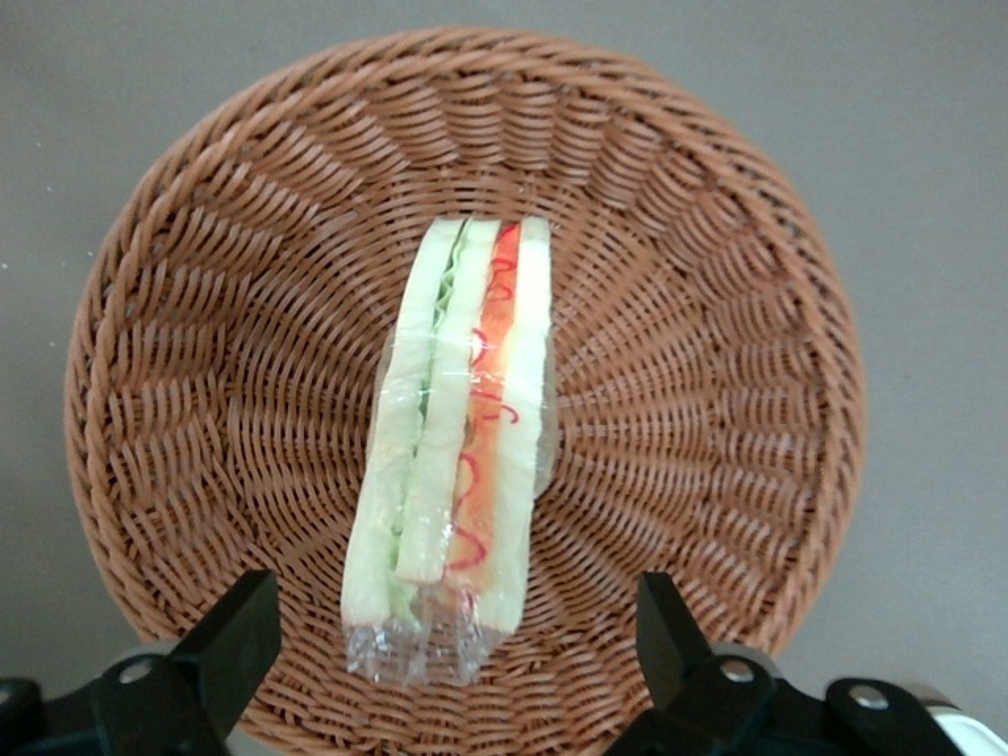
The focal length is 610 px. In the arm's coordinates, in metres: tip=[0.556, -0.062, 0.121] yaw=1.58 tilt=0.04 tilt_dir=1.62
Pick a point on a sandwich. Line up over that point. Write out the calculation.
Sandwich: at (455, 465)
Where the gripper would land: (463, 581)
Gap right in the picture ≈ -0.002 m
Gap up in the picture ≈ 0.029 m
Picture right, in the arm's axes = (cos(yaw), sin(yaw)) = (cos(1.58), sin(1.58)) = (-0.009, 1.000)
Picture up, in the arm's axes = (-sin(yaw), cos(yaw)) = (-1.000, -0.009)
Move = gap right · picture right + gap up · picture up = -0.002 · (-0.009, 1.000) + 0.029 · (-1.000, -0.009) = (-0.029, -0.002) m
Target = tip + move = (0.556, -0.062) + (-0.029, -0.002) = (0.527, -0.064) m
Length of the move = √((-0.029)² + (-0.002)²) = 0.029 m
Lined up to begin with (within 0.02 m)? 0.029 ≥ 0.02, so no
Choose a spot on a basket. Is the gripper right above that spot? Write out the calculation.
Basket: at (203, 347)
Where the gripper would land: (463, 581)
Gap right in the picture ≈ -0.107 m
Gap up in the picture ≈ 0.055 m
Picture right, in the arm's axes = (cos(yaw), sin(yaw)) = (cos(1.58), sin(1.58)) = (-0.009, 1.000)
Picture up, in the arm's axes = (-sin(yaw), cos(yaw)) = (-1.000, -0.009)
Move = gap right · picture right + gap up · picture up = -0.107 · (-0.009, 1.000) + 0.055 · (-1.000, -0.009) = (-0.054, -0.107) m
Target = tip + move = (0.556, -0.062) + (-0.054, -0.107) = (0.502, -0.169) m
Length of the move = √((-0.054)² + (-0.107)²) = 0.120 m
Lined up (within 0.02 m)? 0.120 ≥ 0.02, so no
